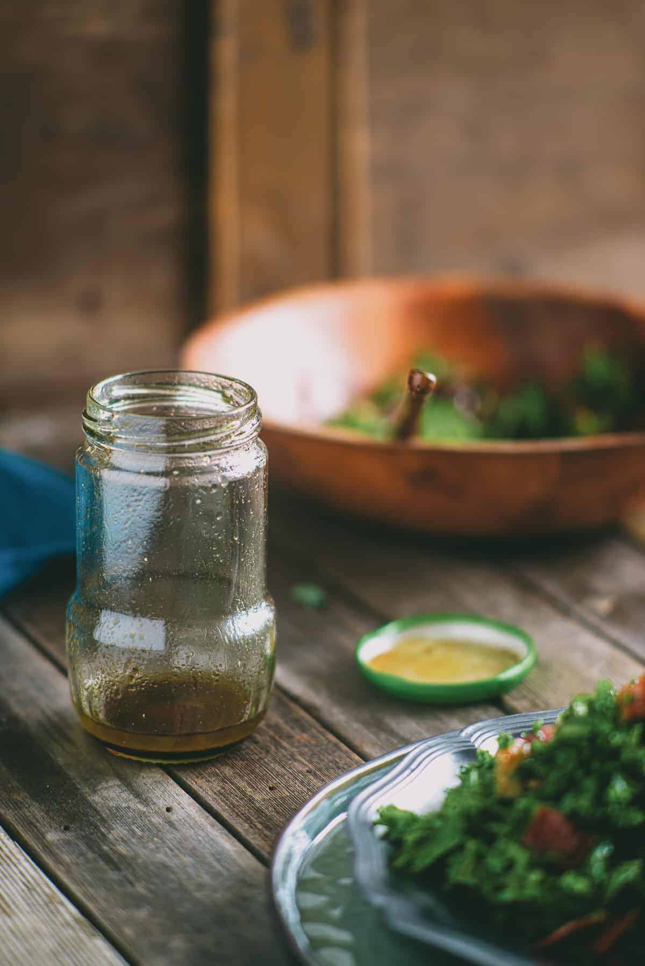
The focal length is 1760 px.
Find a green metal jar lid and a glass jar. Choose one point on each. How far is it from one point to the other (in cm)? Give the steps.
Green metal jar lid: pixel (447, 633), depth ≈ 68.1 cm
Glass jar: pixel (171, 568), depth ≈ 59.4 cm
Offset across the image ≈ 10.3 cm
Depth offset = 68.1 − 59.4 = 8.7 cm
Distance = √(offset across the image² + depth offset²) = √(10.3² + 8.7²) = 13.5 cm
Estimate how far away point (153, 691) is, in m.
0.591
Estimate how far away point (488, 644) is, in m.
0.674
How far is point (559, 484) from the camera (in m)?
0.734
